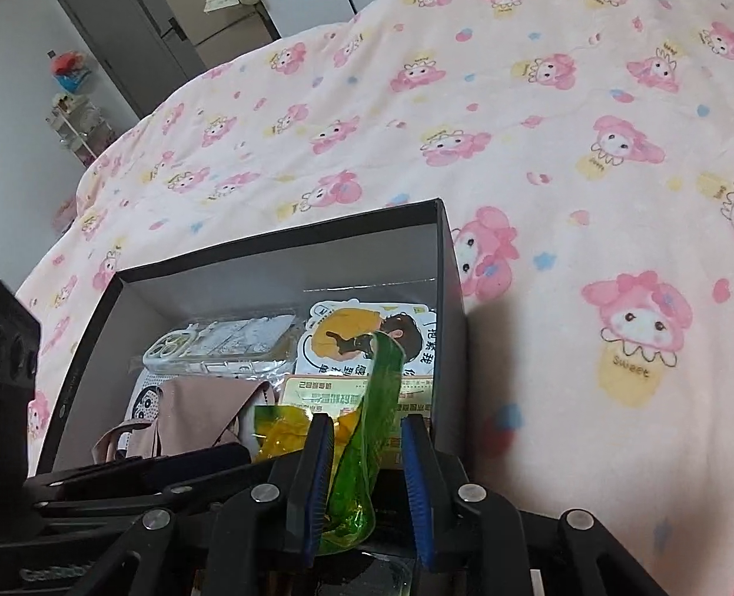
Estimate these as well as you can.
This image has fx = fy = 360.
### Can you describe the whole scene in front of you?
An open box with dark edges and a grey interior sits on a pale pink bedspread printed with cartoon characters. Inside it are various small items, including plastic-wrapped pieces, printed cards and a dusty-pink fabric item, with a shiny green and yellow piece at my gripper. A grey door and a pale wall are visible in the background.

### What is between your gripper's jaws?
A shiny, see-through green and yellow piece that looks like a plastic wrapper is between my jaws.

### What's the camera's distance to the pink cartoon-print blanket located at (607, 163)? In inches, please. Roughly is fine.
10 inches

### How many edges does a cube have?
A cube has 12 edges.

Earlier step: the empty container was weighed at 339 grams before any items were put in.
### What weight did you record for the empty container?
I recorded 339 grams for the empty container.

### I'm trying to figure out how much farther back the spot at (290, 67) is than the box located at (448, 304). Any idea? In inches, please. Roughly is fine.
18 inches

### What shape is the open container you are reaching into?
It is rectangular with straight sides.

